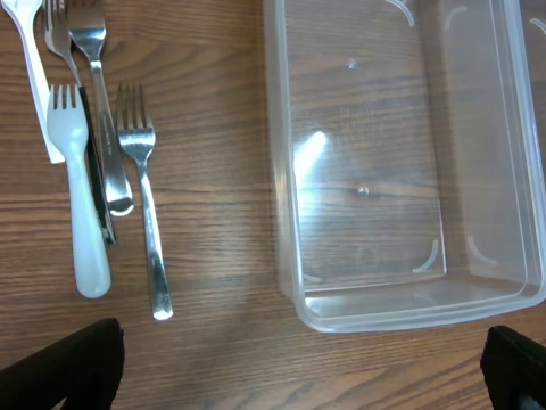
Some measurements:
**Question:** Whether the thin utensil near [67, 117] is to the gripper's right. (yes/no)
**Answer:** No.

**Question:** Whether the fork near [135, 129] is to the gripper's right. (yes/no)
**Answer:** No.

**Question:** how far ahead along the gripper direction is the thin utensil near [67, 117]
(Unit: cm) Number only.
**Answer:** 19.4

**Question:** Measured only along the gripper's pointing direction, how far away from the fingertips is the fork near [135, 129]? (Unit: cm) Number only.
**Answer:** 20.5

